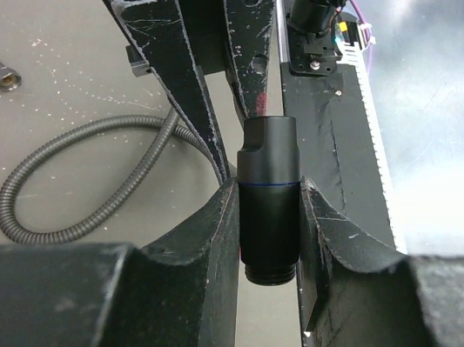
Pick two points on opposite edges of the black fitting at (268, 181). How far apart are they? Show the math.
True size ~ 6.3 cm
Opposite edges: (268, 116), (268, 284)
Apparent size = 284 - 116 = 168 px
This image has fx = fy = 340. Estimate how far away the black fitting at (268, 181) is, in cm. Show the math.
Depth = focal length * true size / apparent size = 340 * 6.3 / 168 = 12.8 cm
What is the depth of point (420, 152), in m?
0.45
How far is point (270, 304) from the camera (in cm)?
33.2
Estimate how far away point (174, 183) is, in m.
0.37
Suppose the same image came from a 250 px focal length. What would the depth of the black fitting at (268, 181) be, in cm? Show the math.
Depth = focal length * true size / apparent size = 250 * 6.3 / 168 = 9.4 cm
